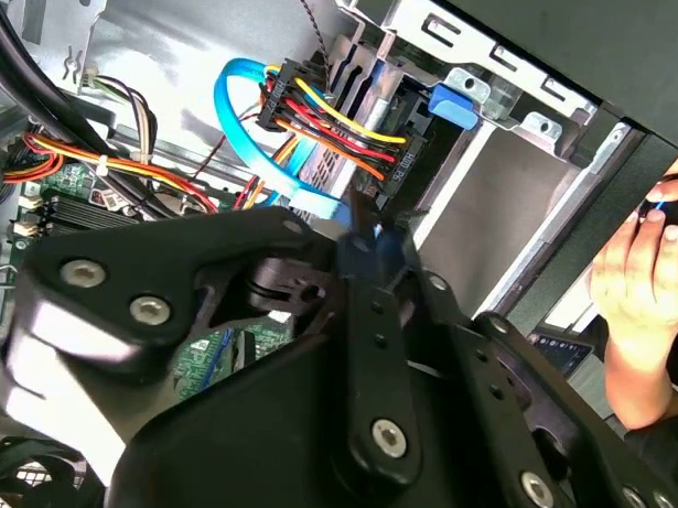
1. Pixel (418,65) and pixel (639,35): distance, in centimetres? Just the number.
6.9
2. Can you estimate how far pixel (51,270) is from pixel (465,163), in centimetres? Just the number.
14.2
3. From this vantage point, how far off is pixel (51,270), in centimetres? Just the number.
6.7
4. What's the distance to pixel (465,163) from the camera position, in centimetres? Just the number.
16.7
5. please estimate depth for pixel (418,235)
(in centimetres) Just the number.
18.0
